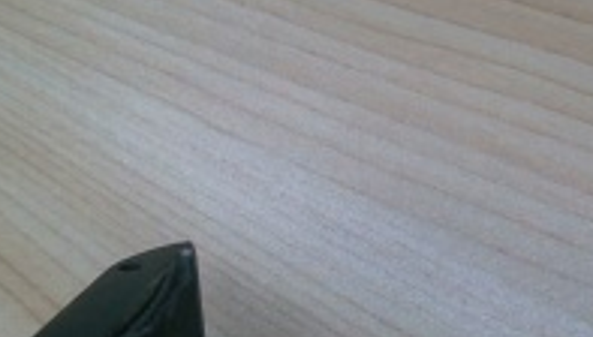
For this image, is pixel (513,70) less than 3 in away from the camera? Yes or no? Answer: No.
How much is the distance from pixel (305,323) to pixel (290,7) in inches? Tell me briefly. Answer: I get 2.9 in.
Estimate depth: pixel (22,188). (in inches) Tell me briefly. Answer: 5.2 in.
How far does pixel (305,323) lie from the point of view of this shot in inches? Tell me briefly. Answer: The camera is 4.5 in from pixel (305,323).
Work out whether pixel (13,284) or pixel (290,7) is the more distant one. Tell me briefly. Answer: That would be pixel (290,7).
